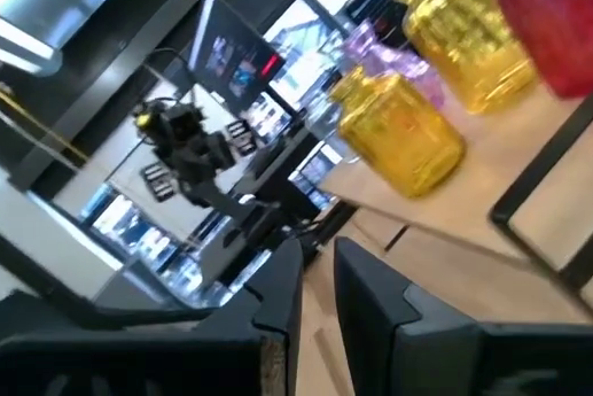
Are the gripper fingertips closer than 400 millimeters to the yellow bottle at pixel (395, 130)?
Yes.
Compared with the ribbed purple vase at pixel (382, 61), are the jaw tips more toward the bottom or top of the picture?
Bottom.
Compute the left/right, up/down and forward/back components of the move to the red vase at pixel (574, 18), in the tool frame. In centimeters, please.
right 12.9, up 7.1 and forward 9.8
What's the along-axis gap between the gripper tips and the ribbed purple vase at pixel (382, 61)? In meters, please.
0.286
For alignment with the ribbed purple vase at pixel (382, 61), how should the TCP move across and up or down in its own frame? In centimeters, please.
right 8.8 and up 4.6
